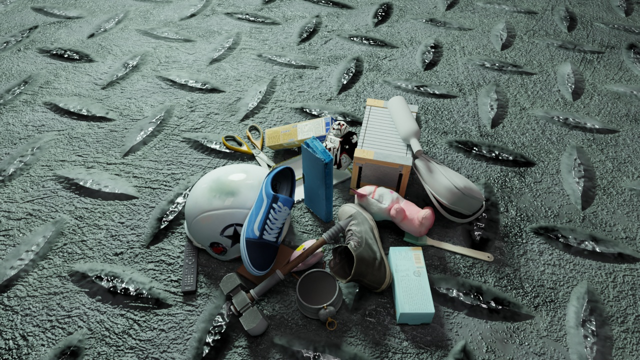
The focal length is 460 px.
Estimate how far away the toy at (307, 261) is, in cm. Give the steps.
Endpoints: (291, 271), (323, 252)
Real span ≈ 8.4 cm
Apparent span = √((323 − 291)² + (271 − 252)²) = 37 px
Distance = focal length × real span / apparent span = 460 × 8.4 / 37 = 104.4 cm
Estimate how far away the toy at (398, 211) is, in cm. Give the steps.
Endpoints: (350, 190), (433, 223)
Real span ≈ 22.0 cm
Apparent span = √((433 − 350)² + (223 − 190)²) = 89 px
Distance = focal length × real span / apparent span = 460 × 22.0 / 89 = 113.7 cm
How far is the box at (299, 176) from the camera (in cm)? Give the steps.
Endpoints: (294, 199), (351, 173)
Real span ≈ 17.2 cm
Apparent span = √((351 − 294)² + (199 − 173)²) = 63 px
Distance = focal length × real span / apparent span = 460 × 17.2 / 63 = 125.6 cm
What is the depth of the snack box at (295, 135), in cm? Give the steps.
Endpoints: (264, 136), (334, 121)
Real span ≈ 20.2 cm
Apparent span = √((334 − 264)² + (136 − 121)²) = 72 px
Distance = focal length × real span / apparent span = 460 × 20.2 / 72 = 129.1 cm
